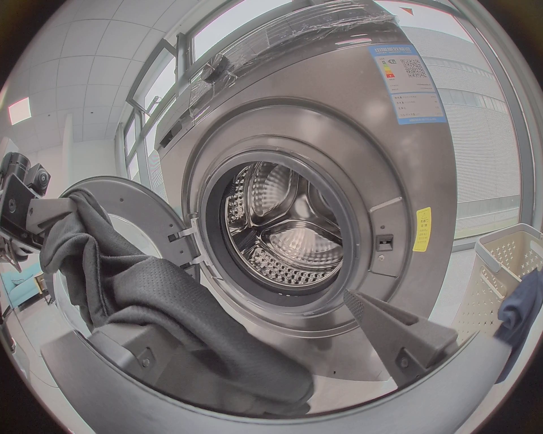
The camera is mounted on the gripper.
I need to know: is the point at x=237, y=200 over 27 centimetres from the camera? Answer in JSON.
Answer: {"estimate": true}
Taking depth into account, what's the distance between the point at x=293, y=98 and the point at x=149, y=209 (centimeters)? Answer in JSON.
Answer: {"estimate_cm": 35.0}
How far is the point at x=338, y=143 from where the picture was taken (centimeters)? Answer in JSON.
Answer: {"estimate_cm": 15.7}
Along the camera's viewing axis, how much farther is the point at x=149, y=209 than the point at x=218, y=115 (centimeters)? Answer in JSON.
Answer: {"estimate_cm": 5.4}
which is deeper the point at x=293, y=98 or the point at x=251, y=297
Answer in JSON.
Answer: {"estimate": "point at x=251, y=297"}
If I'm looking through this camera, how far away is the point at x=322, y=138 (centimeters)? Answer in JSON.
Answer: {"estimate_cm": 16.4}
